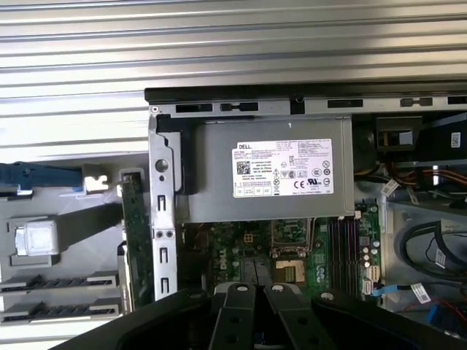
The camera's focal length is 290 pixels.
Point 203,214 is 151 mm above the table.
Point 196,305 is 274 mm above the table.
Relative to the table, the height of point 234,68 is 0 mm.
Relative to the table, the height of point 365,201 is 0 mm.
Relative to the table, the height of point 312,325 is 289 mm.
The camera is 374 mm above the table.
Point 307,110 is 162 mm above the table.
